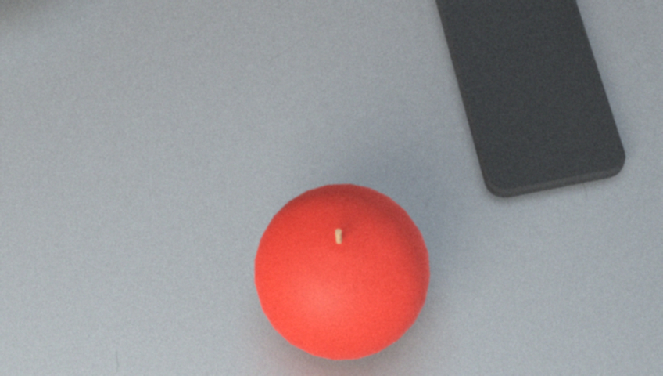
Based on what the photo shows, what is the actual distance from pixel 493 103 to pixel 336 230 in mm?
144

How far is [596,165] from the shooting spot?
62.6cm

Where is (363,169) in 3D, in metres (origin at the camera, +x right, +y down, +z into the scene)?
(0.016, -0.009, 0.639)

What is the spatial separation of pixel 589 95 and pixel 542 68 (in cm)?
2.7

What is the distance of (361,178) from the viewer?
637 mm

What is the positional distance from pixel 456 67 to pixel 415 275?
0.459 feet

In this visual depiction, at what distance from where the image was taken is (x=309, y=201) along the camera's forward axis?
0.562 metres

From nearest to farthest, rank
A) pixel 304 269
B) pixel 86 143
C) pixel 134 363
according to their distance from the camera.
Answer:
pixel 304 269, pixel 134 363, pixel 86 143

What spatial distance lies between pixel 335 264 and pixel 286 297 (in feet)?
0.086

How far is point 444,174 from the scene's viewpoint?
2.087 ft

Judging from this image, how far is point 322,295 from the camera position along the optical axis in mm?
543

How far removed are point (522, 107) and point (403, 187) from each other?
2.81 inches

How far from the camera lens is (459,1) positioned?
66.7 centimetres

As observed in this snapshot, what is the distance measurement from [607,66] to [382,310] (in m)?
0.197

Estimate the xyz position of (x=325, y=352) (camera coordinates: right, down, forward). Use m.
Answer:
(-0.003, 0.071, 0.561)

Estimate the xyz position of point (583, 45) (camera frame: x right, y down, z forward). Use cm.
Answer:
(12.7, -7.1, 65.3)

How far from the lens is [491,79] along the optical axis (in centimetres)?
64.8

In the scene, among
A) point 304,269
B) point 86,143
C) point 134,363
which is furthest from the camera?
point 86,143

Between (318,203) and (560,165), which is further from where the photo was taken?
(560,165)

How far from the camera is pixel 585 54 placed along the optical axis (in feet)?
2.137

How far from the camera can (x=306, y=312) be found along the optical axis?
0.547m
